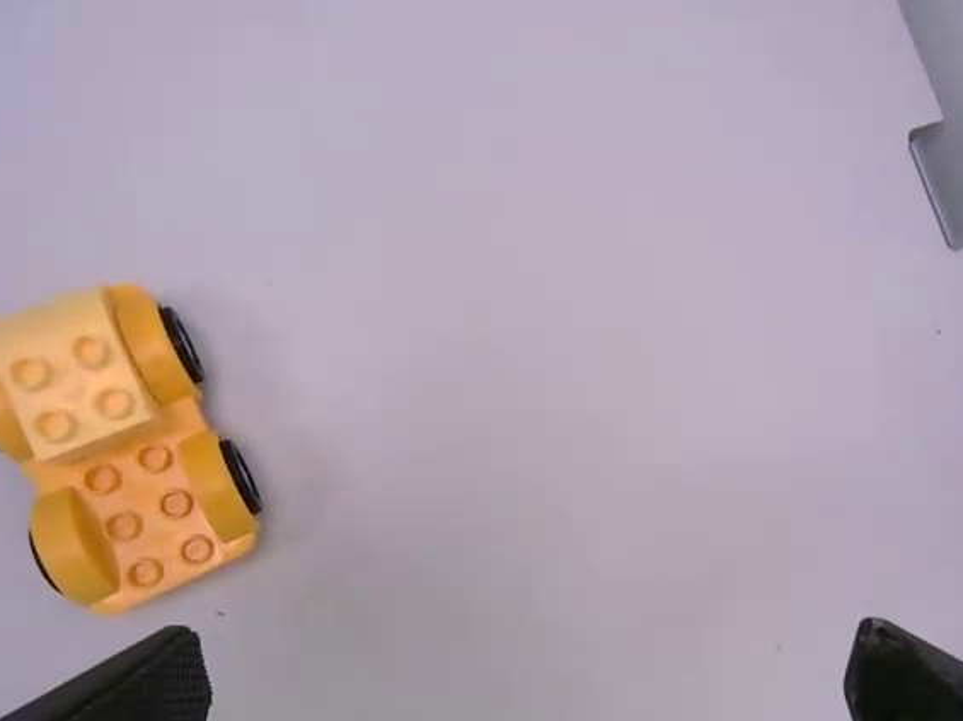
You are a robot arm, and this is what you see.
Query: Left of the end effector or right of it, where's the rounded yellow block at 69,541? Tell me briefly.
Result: Pretty sure it's left.
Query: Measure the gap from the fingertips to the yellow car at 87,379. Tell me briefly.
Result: My estimate: 16.3 cm.
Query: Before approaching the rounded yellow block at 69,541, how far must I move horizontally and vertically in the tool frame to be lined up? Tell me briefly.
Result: It's 13.0 cm left and 4.1 cm down.
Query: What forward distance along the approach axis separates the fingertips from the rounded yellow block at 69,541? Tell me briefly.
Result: About 8.3 cm along the axis.
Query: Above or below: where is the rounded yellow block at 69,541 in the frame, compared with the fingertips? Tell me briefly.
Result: The rounded yellow block at 69,541 appears above the fingertips in the frame.
